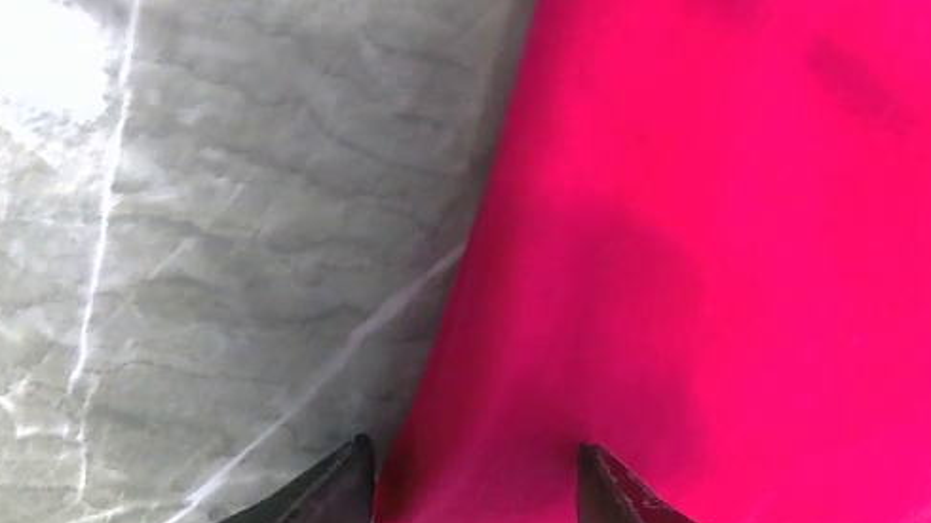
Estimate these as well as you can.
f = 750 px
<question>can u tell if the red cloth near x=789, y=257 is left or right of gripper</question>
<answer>Right.</answer>
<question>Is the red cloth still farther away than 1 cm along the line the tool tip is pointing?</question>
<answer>Yep.</answer>
